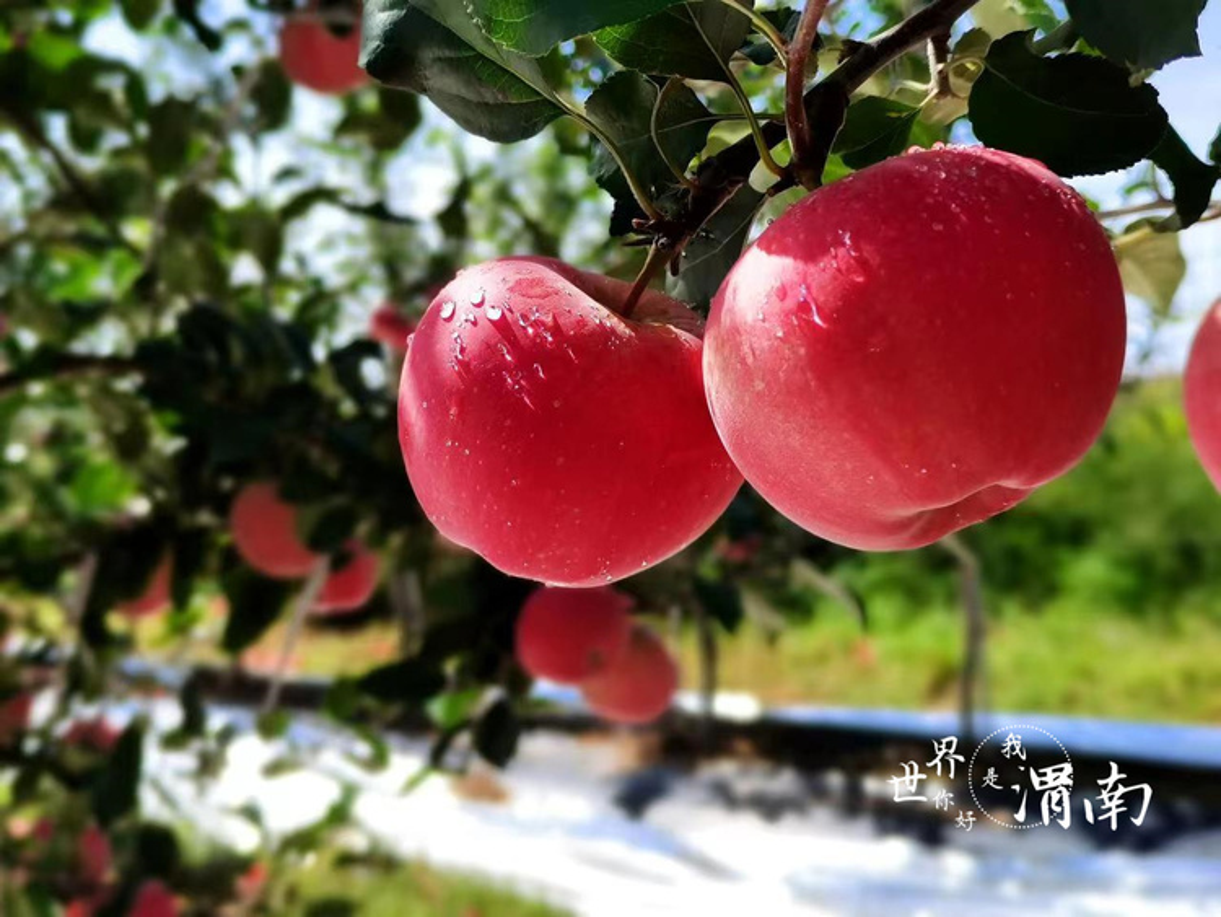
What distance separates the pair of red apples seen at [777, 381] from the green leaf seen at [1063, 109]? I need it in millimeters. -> 88 mm
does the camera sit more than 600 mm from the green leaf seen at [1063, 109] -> No
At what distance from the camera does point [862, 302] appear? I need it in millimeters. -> 309 mm
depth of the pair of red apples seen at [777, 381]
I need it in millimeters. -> 316 mm
